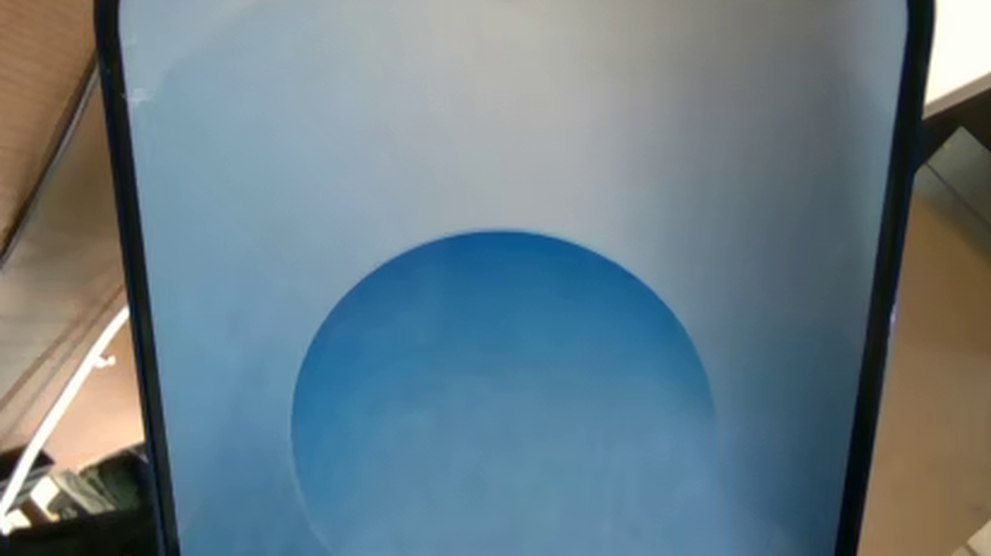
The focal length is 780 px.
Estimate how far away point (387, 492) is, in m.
0.088
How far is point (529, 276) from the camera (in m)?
0.082
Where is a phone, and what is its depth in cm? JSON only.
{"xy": [514, 178], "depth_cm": 7.9}
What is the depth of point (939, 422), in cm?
88.0
